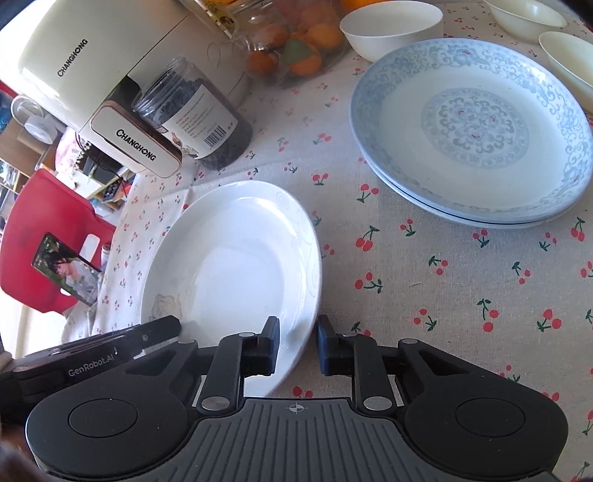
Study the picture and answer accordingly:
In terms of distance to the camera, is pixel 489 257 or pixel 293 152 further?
pixel 293 152

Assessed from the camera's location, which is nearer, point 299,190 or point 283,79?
point 299,190

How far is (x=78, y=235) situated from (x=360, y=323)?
1.721 feet

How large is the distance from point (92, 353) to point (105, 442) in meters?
0.12

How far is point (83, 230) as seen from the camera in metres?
0.41

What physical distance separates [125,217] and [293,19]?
13.96 inches

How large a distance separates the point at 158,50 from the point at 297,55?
0.15m

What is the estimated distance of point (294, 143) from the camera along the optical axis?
0.24m

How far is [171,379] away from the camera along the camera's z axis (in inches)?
2.46

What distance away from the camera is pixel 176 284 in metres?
0.23

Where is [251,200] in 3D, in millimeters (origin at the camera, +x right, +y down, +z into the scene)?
(-32, -39, 188)

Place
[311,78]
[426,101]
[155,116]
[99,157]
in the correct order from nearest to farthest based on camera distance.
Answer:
1. [426,101]
2. [155,116]
3. [311,78]
4. [99,157]

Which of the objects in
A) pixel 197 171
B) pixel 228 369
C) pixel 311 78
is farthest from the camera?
pixel 197 171

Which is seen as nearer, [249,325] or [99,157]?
[249,325]

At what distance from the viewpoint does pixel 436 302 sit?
0.458 feet

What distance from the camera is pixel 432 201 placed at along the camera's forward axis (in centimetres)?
12.4

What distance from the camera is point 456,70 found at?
16.1 centimetres

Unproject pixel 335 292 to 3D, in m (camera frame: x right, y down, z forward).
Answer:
(0.023, 0.022, 0.169)

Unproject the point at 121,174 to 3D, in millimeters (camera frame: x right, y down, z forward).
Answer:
(-617, -288, 791)

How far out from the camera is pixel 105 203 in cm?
100.5

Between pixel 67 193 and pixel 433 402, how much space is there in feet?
1.77

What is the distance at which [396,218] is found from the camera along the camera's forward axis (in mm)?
168

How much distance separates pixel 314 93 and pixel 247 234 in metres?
0.17
